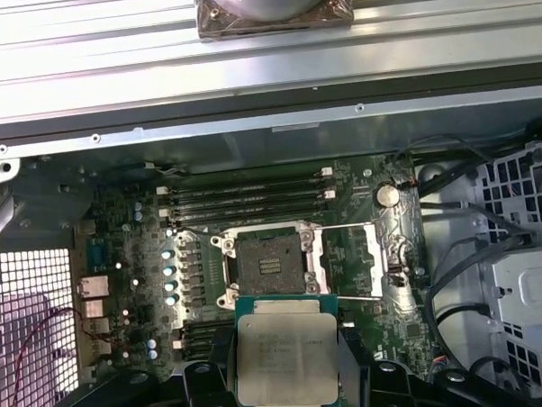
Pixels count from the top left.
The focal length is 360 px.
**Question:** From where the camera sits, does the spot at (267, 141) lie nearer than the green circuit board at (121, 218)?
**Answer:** Yes.

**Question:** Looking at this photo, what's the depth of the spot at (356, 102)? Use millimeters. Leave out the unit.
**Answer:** 185

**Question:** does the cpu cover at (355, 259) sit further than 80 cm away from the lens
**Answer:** No.

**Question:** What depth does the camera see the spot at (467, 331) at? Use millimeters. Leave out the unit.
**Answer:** 333

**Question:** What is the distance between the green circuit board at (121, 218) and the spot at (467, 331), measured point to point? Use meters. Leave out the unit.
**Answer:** 0.339

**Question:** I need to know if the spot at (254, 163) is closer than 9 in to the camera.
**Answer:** No.

